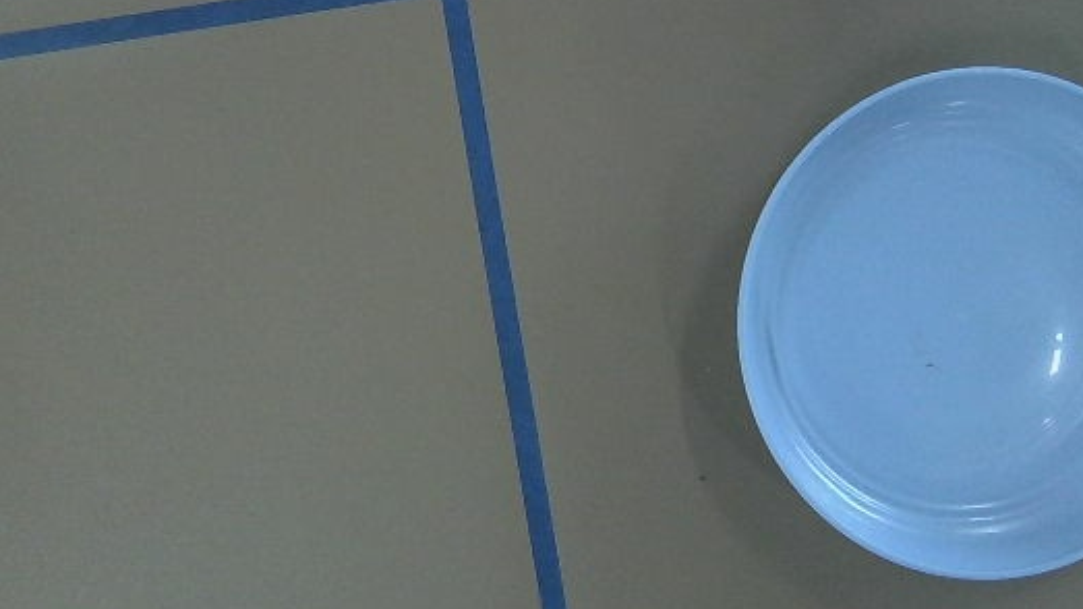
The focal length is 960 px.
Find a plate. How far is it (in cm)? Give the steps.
Location: (982, 313)
Edge pixels: (980, 69), (980, 578)
Span in pixels = 578 - 69 = 509 px
Physical span: about 20.1 cm
Depth = focal length * physical span / span in pixels = 960 * 20.1 / 509 = 37.9 cm
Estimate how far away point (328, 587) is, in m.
0.386
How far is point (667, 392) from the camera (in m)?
0.399
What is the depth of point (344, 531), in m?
0.387
